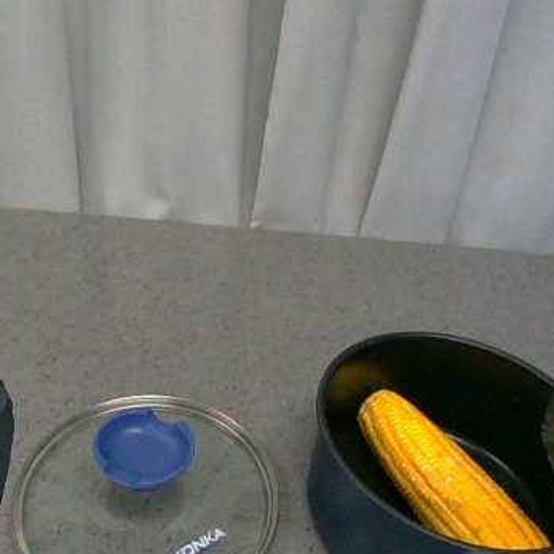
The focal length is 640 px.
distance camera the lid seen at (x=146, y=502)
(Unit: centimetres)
40.9 cm.

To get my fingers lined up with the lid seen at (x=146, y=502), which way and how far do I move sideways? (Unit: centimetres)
5.4 cm to the left.

